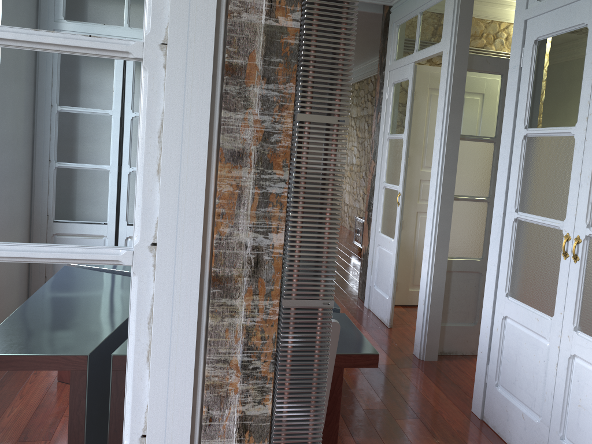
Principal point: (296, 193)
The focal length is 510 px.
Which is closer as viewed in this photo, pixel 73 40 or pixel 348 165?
pixel 73 40

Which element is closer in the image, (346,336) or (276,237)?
(276,237)

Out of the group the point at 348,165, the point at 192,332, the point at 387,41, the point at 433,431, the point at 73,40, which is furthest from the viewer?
the point at 348,165

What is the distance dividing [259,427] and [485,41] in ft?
15.0

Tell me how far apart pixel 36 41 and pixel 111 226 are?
395mm

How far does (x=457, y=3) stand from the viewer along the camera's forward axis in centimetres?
343

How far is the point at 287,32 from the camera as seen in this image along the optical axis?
107cm

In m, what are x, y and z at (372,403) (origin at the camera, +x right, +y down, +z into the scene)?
(0.44, 1.21, 2.95)

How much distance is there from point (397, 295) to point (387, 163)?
1.30 metres

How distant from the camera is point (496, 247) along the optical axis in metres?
2.79

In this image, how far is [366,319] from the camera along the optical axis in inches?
175

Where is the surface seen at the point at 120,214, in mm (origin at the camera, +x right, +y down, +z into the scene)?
(-371, 44, 1082)

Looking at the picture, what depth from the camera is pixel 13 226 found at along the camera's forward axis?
1.04 metres

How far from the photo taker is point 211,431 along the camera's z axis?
1.13m

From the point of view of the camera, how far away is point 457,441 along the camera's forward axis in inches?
103

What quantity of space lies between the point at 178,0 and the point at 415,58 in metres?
3.26

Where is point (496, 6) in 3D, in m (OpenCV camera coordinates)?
(1.88, -1.76, 4.81)

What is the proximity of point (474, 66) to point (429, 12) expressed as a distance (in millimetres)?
604

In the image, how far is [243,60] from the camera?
1.06m

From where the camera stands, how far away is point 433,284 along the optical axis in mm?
3587

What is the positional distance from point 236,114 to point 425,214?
13.3 feet

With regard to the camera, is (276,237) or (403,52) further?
(403,52)

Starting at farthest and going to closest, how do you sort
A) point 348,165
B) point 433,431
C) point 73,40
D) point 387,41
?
point 348,165
point 387,41
point 433,431
point 73,40
